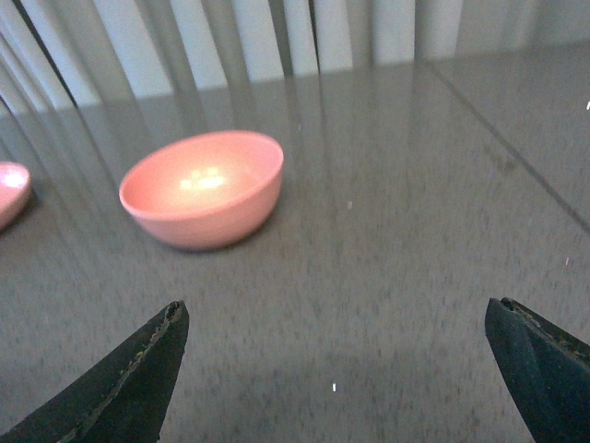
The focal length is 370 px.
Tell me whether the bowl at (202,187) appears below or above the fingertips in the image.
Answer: above
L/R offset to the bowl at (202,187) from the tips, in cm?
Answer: left 10.2
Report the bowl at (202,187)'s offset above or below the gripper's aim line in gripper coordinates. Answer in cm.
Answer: down 8.1
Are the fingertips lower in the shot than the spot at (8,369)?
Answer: no
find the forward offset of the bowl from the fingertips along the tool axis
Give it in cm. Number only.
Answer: 26.0
